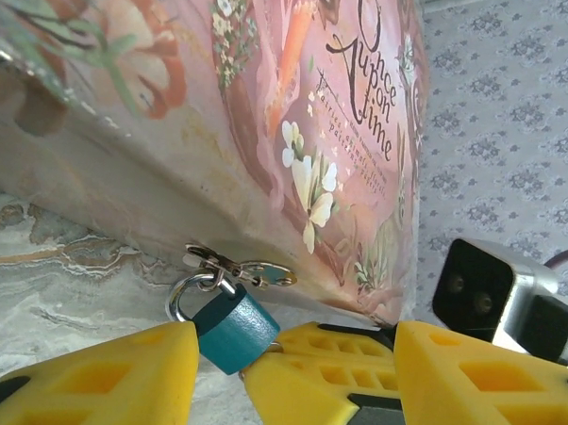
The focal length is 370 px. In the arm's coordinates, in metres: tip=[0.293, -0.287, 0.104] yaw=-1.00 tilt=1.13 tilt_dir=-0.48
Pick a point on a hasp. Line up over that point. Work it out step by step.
Hasp: at (237, 264)
Where the gripper would land: (85, 300)
Error right in the image ≈ 0.011 m
Error up in the image ≈ 0.017 m
Image right, in the arm's axes = (cos(yaw), sin(yaw)) = (cos(-1.00), sin(-1.00)) = (0.540, -0.841)
Image up, in the arm's axes = (-sin(yaw), cos(yaw)) = (0.841, 0.540)
Move = error right × image right + error up × image up = 0.011 × (0.540, -0.841) + 0.017 × (0.841, 0.540) = (0.020, 0.000) m
New position = tip + move = (0.293, -0.287) + (0.020, 0.000) = (0.313, -0.287) m
Length of the move = √(0.020² + 0.000²) = 0.02000 m
Lined up to begin with (within 0.02 m)? 0.02000 ≥ 0.02, so no
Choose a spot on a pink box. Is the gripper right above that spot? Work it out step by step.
Pink box: at (342, 118)
Where the gripper would land: (85, 300)
Error right in the image ≈ 0.036 m
Error up in the image ≈ 0.065 m
Image right, in the arm's axes = (cos(yaw), sin(yaw)) = (cos(-1.00), sin(-1.00)) = (0.540, -0.841)
Image up, in the arm's axes = (-sin(yaw), cos(yaw)) = (0.841, 0.540)
Move = error right × image right + error up × image up = 0.036 × (0.540, -0.841) + 0.065 × (0.841, 0.540) = (0.074, 0.005) m
New position = tip + move = (0.293, -0.287) + (0.074, 0.005) = (0.367, -0.282) m
Length of the move = √(0.074² + 0.005²) = 0.074 m
Lined up (within 0.02 m)? 0.074 ≥ 0.02, so no
